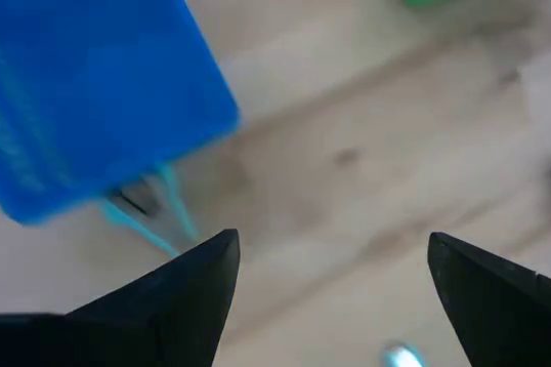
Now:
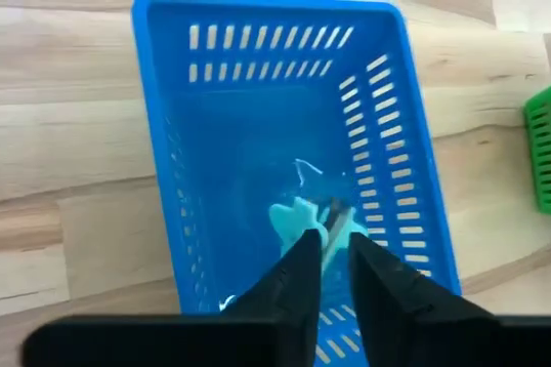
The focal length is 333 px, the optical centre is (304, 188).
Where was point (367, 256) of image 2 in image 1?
on the gripper
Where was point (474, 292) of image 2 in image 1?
[340, 102]
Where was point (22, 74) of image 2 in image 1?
out of view
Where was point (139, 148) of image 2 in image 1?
out of view
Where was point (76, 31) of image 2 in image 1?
out of view
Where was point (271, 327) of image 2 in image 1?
on the gripper
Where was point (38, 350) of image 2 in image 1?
on the gripper
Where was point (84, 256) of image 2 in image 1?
out of view
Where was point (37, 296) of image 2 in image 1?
out of view
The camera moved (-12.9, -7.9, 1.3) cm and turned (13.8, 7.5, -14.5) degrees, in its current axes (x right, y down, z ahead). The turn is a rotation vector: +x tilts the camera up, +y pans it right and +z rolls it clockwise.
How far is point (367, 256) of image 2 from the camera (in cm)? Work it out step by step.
Same point in image 1: it moves with the camera, so can't triangulate
Depth by eye ≈ 8.4 cm
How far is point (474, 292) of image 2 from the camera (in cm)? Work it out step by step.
Same point in image 1: (340, 102)
Lens distortion: small
With the camera's turn undone = (340, 102) rotated by (-13.8, -7.5, 14.5) degrees = (306, 189)
Parallax in x = 306 - 474 = -168 px
Pixels from centre = 306 - 304 = 2 px
Depth = (focal length × move right - pixels from centre × move ahead) / parallax = (333 × (-12.9) - 2 × 1.3) / (-168) = (-4295.7 - 2.6) / (-168) = -4298.3 / (-168) = 25.6 cm
